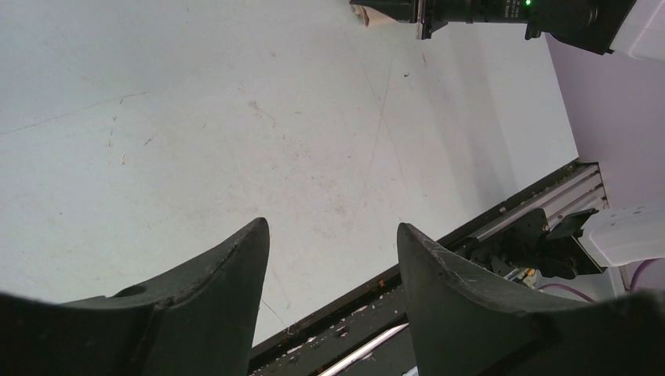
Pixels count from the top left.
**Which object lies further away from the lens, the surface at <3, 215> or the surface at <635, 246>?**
surface at <635, 246>

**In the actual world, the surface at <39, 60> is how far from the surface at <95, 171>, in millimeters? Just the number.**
116

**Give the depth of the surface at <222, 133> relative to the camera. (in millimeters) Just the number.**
390

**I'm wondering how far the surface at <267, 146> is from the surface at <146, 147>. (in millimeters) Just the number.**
132

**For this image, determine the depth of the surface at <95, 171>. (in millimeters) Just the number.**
336

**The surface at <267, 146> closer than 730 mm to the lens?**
yes

